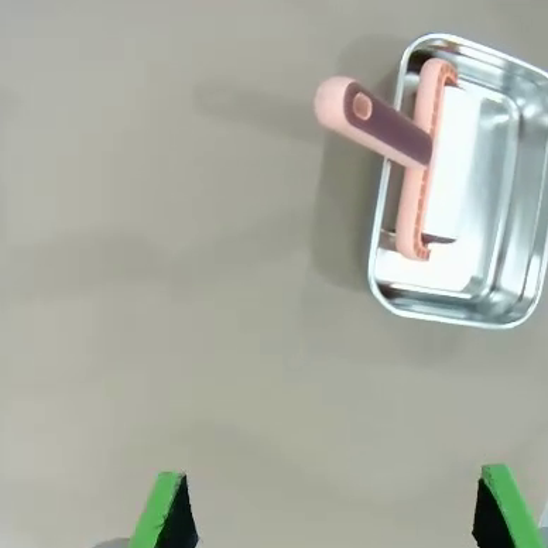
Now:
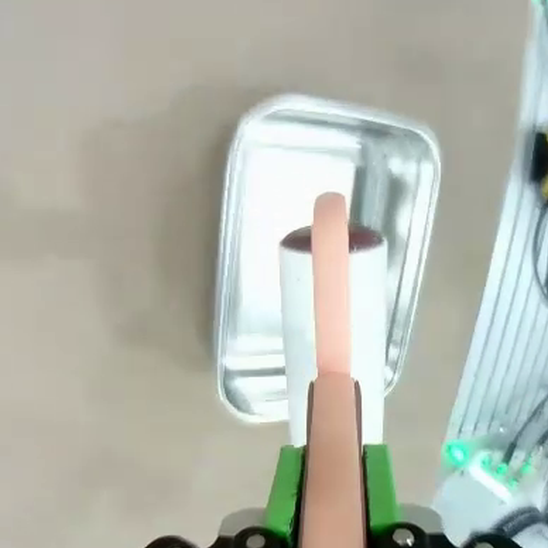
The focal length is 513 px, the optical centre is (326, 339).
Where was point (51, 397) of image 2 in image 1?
[202, 288]
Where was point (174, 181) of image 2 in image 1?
hidden
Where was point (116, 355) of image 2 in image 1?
[272, 256]
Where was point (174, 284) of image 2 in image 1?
[335, 198]
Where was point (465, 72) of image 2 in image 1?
out of view
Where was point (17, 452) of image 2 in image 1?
[154, 343]
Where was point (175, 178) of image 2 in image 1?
hidden
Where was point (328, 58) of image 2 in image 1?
[471, 31]
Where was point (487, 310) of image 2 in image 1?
out of view
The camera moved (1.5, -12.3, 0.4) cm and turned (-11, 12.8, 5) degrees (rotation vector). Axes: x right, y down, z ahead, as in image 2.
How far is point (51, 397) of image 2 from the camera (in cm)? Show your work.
Match in image 1: (202, 288)
Lens distortion: too large to triangulate
Estimated depth ≈ 29.6 cm
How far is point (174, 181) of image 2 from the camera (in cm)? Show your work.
Match in image 1: hidden, so can't triangulate
Estimated depth ≈ 27.9 cm
